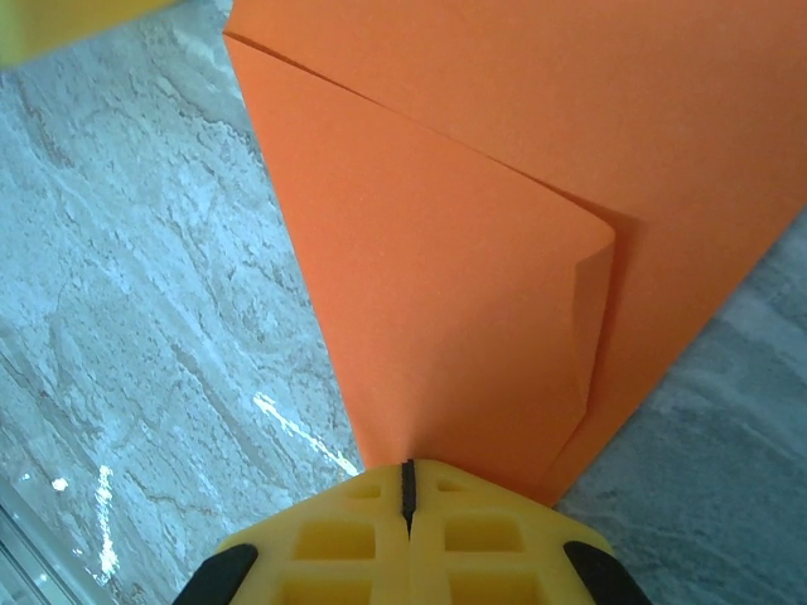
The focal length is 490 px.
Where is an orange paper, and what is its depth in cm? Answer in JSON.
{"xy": [527, 189], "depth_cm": 6.9}
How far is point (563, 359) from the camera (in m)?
0.072
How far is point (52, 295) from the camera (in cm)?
15.9
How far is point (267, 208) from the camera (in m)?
0.099
